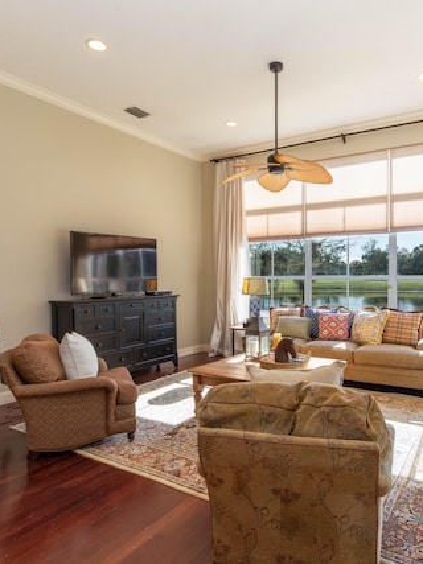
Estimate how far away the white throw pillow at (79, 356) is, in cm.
305.1
